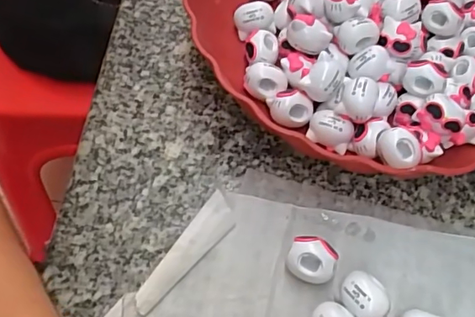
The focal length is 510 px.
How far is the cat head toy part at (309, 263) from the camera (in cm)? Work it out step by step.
Edge pixels: (285, 260), (338, 260)
Physical size ≈ 2.7 cm
Size in the image = 338 − 285 = 53 px
Depth = focal length × physical size / size in the image = 510 × 2.7 / 53 = 26.0 cm
